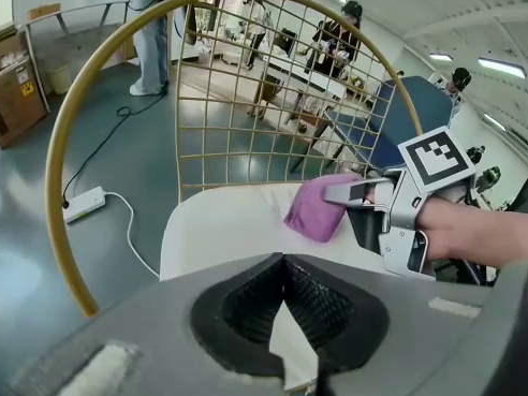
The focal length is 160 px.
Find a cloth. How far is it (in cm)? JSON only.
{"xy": [313, 208], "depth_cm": 23.7}
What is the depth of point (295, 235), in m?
0.237
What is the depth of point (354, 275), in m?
0.074
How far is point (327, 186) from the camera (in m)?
0.232
